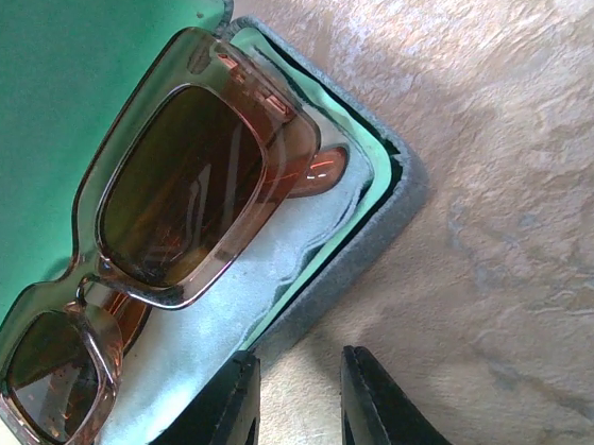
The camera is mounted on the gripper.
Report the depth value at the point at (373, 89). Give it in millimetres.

It's roughly 101 millimetres from the lens.

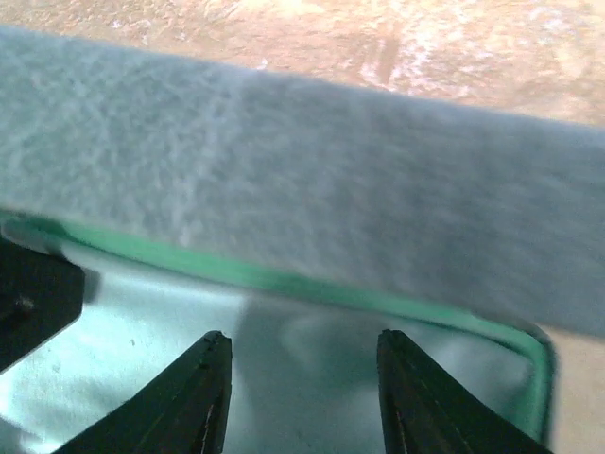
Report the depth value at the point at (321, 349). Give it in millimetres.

It's roughly 103 millimetres from the lens.

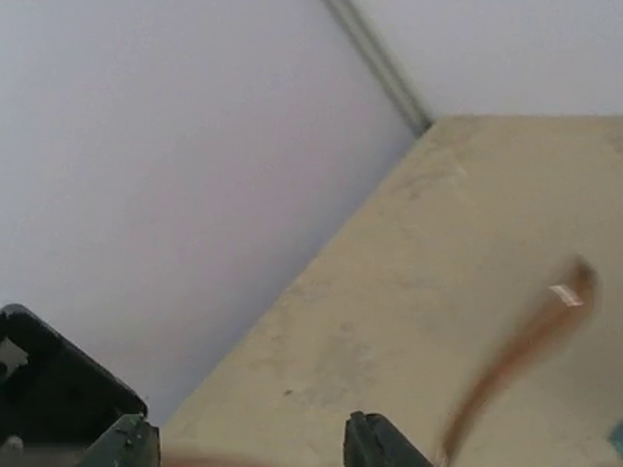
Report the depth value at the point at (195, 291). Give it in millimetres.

It's roughly 845 millimetres from the lens.

